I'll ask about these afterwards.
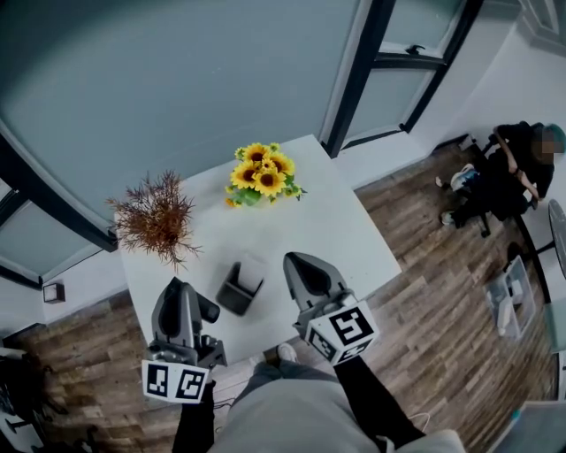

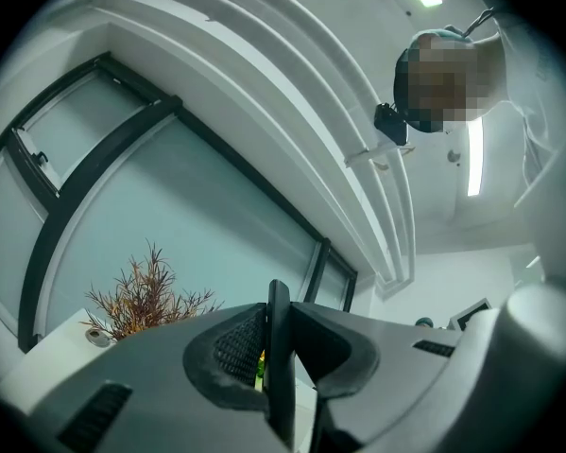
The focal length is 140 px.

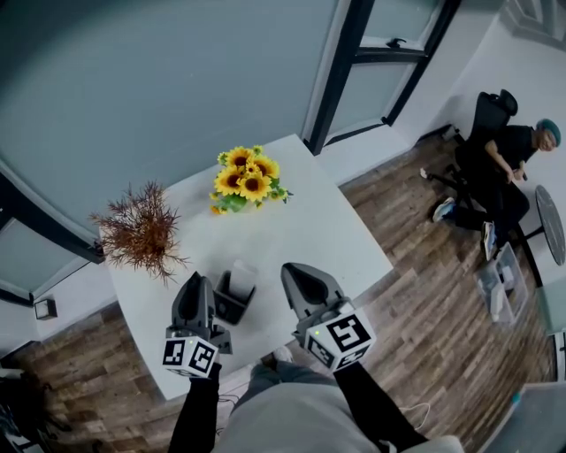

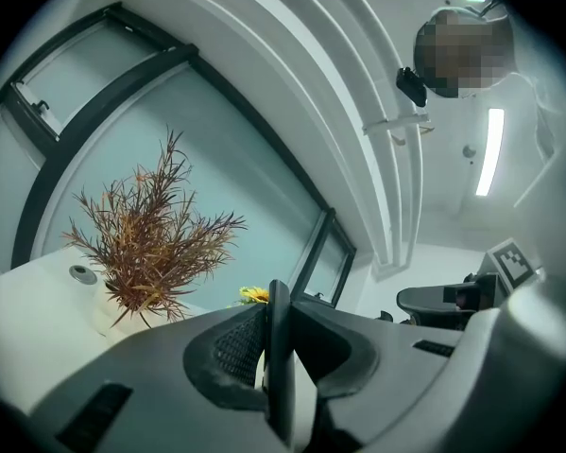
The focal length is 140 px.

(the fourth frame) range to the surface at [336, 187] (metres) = 1.1
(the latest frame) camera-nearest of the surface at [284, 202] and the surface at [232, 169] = surface at [232, 169]
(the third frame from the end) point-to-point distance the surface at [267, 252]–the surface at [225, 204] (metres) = 0.4
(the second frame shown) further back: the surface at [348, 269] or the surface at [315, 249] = surface at [348, 269]
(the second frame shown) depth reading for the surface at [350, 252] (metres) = 1.5
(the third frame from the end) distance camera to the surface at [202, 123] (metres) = 0.7
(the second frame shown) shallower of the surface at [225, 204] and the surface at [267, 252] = surface at [225, 204]
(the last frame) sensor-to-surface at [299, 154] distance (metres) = 1.0
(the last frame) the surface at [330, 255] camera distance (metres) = 1.6
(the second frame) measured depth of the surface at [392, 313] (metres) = 1.9
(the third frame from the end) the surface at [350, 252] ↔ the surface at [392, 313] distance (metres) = 1.7
